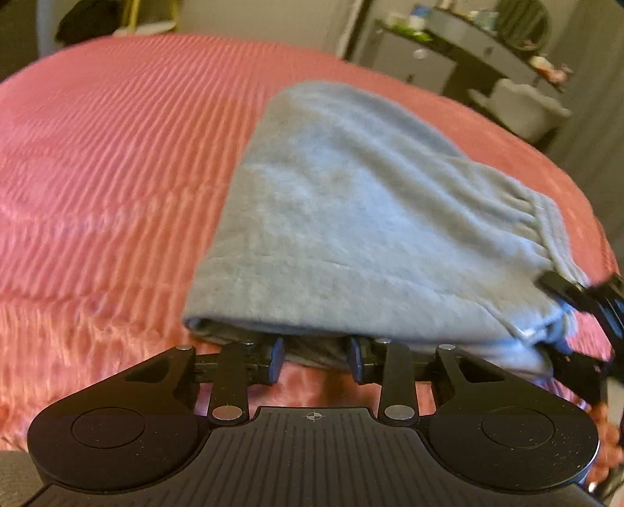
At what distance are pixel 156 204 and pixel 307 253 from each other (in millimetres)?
137

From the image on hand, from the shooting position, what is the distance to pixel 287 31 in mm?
1399

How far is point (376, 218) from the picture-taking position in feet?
0.63

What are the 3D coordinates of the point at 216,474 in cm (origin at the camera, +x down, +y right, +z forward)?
(4.3, -2.0, 4.3)

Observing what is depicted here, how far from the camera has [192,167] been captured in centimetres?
23.7

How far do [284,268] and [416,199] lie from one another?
12.5 cm

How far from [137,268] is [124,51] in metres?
0.53

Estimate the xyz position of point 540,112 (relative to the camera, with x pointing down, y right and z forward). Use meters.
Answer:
(-0.780, 1.204, 1.071)

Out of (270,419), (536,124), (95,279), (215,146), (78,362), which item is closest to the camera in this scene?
(270,419)

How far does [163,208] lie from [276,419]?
196 millimetres

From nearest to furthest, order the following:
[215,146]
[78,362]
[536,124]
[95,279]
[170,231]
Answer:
[78,362]
[95,279]
[170,231]
[215,146]
[536,124]

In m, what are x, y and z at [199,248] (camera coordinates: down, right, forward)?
(-0.006, -0.082, 0.194)

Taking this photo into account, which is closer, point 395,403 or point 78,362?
point 395,403

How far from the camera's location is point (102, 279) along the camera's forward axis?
0.16 metres

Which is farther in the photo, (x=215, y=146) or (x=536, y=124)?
(x=536, y=124)

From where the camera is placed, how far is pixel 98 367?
5.18 inches

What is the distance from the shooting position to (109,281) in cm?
16.2

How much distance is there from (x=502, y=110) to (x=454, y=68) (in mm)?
353

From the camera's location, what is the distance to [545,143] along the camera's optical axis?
4.503 ft

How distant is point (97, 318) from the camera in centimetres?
14.7

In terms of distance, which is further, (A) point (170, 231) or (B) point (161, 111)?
(B) point (161, 111)

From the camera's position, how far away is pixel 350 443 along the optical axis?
54mm

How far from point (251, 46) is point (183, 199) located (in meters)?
0.44
